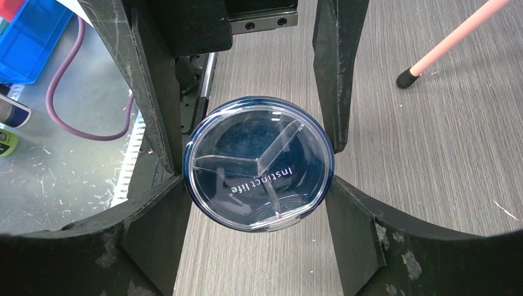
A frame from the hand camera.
camera depth of the lid seen at (258, 154)	13.0 centimeters
grip width for the lid seen at (258, 154)	7.2 centimeters
the white fleck seen at (500, 206) distance from viewpoint	28.0 centimeters
